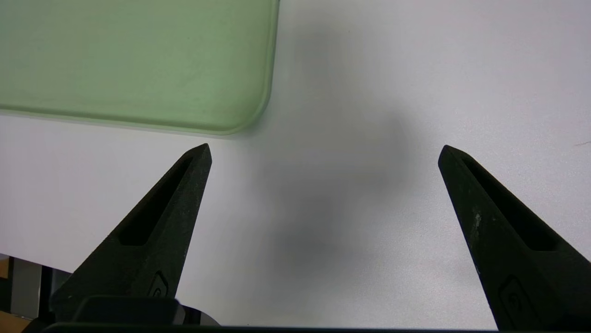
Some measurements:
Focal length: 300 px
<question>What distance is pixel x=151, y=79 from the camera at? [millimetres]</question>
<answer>Around 241 mm.</answer>
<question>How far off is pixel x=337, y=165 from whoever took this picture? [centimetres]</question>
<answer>Roughly 20.6 cm.</answer>
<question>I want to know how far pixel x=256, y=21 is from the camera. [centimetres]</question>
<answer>It's roughly 21.5 cm from the lens.</answer>
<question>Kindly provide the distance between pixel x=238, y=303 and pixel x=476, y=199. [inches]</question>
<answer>Roughly 7.8 in.</answer>
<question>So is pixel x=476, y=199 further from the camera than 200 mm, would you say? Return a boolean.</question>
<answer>false</answer>
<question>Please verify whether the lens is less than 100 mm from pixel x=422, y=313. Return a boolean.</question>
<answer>false</answer>
